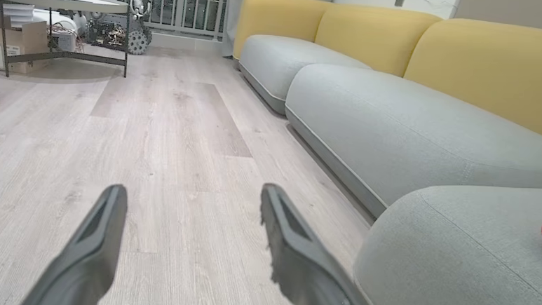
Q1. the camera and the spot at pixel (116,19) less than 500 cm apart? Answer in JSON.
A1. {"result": true}

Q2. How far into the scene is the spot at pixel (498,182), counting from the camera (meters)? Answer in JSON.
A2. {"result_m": 0.891}

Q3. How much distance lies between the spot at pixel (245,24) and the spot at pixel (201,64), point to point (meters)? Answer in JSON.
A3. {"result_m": 0.489}

